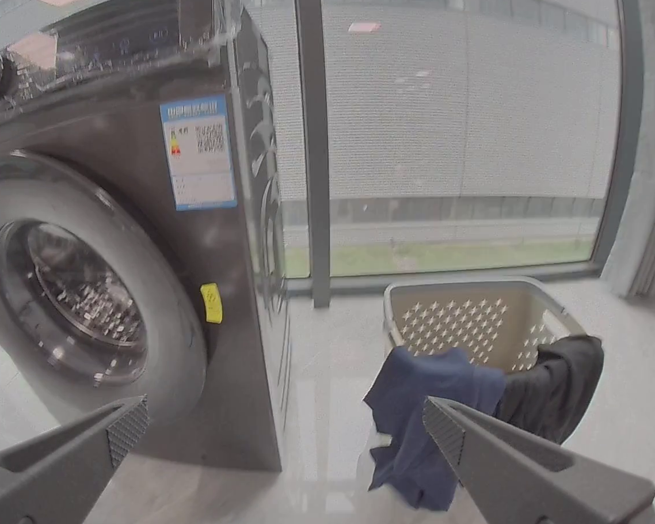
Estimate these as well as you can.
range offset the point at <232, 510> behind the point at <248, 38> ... 19.0 centimetres
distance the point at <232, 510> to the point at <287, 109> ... 109.9 centimetres
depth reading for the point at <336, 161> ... 104.5 centimetres
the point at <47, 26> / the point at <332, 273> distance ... 115.5 centimetres
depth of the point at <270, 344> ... 43.1 centimetres
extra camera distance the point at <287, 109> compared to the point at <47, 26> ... 73.4 centimetres
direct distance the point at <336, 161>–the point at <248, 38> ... 76.3 centimetres
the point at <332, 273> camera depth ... 124.7 centimetres
